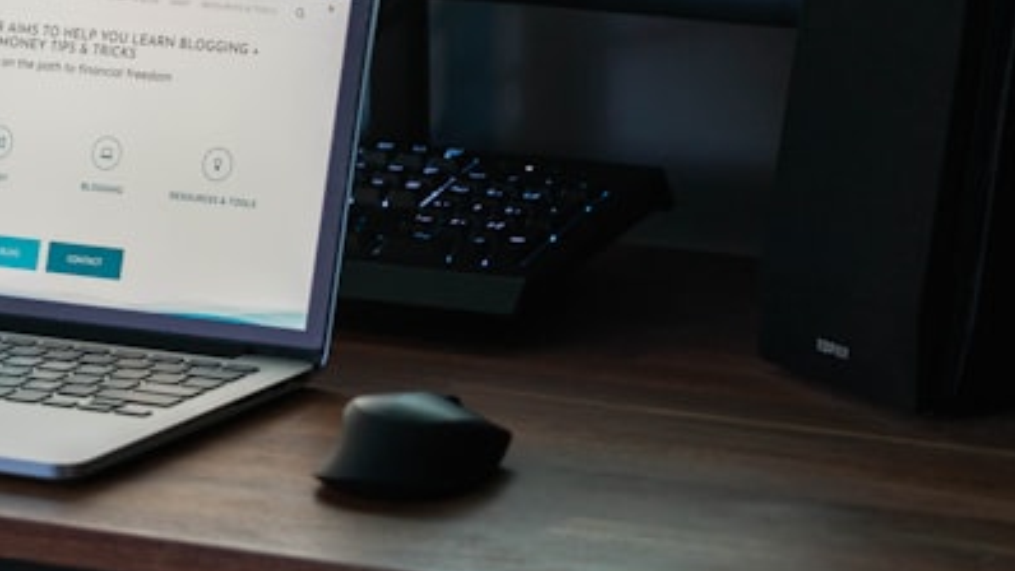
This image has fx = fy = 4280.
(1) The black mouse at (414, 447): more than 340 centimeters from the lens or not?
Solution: no
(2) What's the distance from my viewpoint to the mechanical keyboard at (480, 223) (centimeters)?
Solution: 191.1
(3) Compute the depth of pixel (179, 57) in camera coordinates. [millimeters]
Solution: 1869
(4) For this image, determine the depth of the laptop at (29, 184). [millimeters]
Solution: 1873
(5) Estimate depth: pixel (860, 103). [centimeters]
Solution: 178.6
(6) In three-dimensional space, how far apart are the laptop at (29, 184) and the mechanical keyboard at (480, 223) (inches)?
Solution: 8.1
